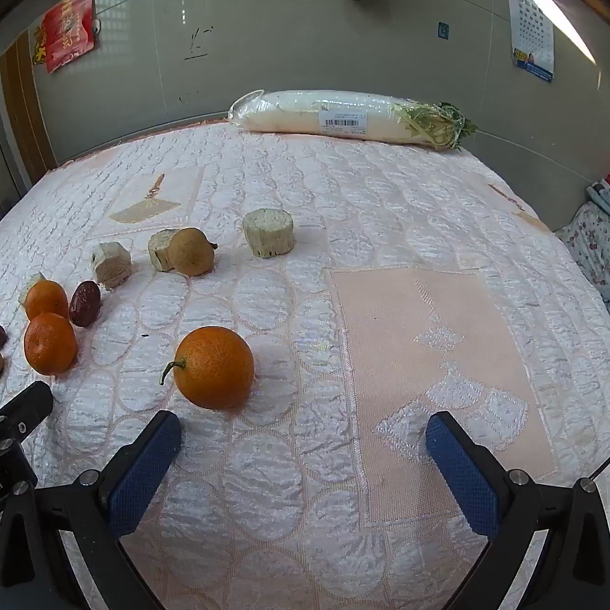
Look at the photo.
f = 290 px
Lowering the maximum range of a depth filter until one of the wrapped white radish or the stemmed orange at column 214, row 367 is dropped, which goes first?
Answer:
the wrapped white radish
Would the wrapped white radish lead if the stemmed orange at column 214, row 367 and the wrapped white radish got reeled in toward the camera together?
Answer:
no
Which way would a fan aimed from the wrapped white radish at the stemmed orange at column 214, row 367 push the air, right or left as seen by the camera?
Answer:
left
